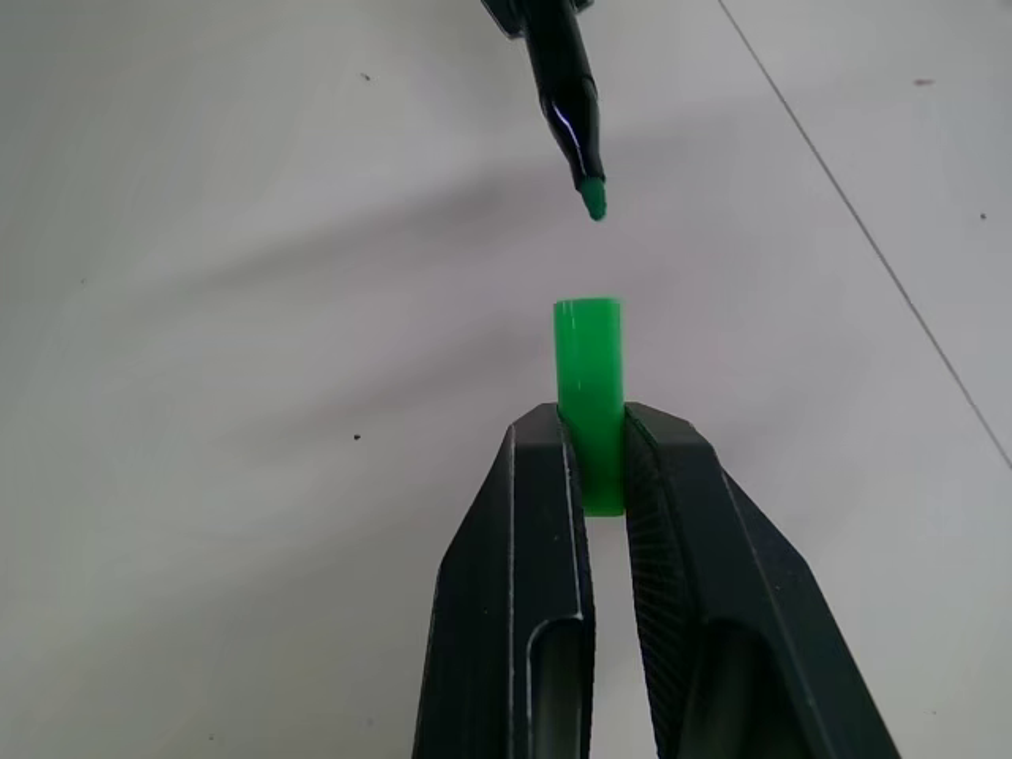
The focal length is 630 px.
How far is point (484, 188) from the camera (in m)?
0.213
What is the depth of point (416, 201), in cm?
20.9
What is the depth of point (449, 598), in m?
0.062
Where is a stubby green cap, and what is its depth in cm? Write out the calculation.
Position in the image: (590, 388)
Endpoints: (587, 298), (594, 516)
Apparent size = sqrt((594 - 587)^2 + (516 - 298)^2) = 218 px
Real size: about 3.3 cm
Depth = focal length * real size / apparent size = 630 * 3.3 / 218 = 9.5 cm
